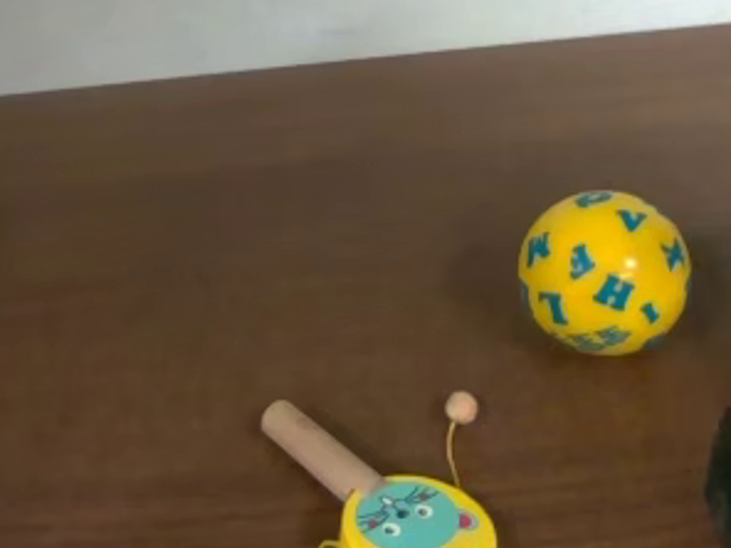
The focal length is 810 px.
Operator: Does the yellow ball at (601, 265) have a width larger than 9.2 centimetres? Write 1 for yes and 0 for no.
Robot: 0
